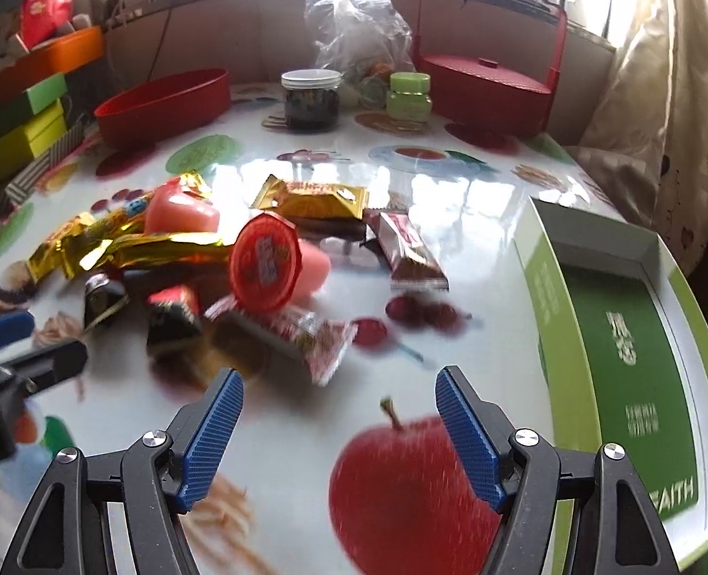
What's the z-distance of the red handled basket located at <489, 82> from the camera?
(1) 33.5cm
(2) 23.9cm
(1) 33.5cm
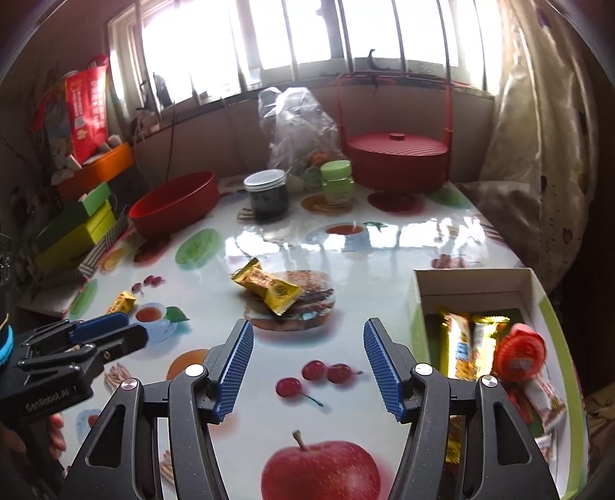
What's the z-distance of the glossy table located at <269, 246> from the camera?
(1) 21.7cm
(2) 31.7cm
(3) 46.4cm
(2) 31.7cm
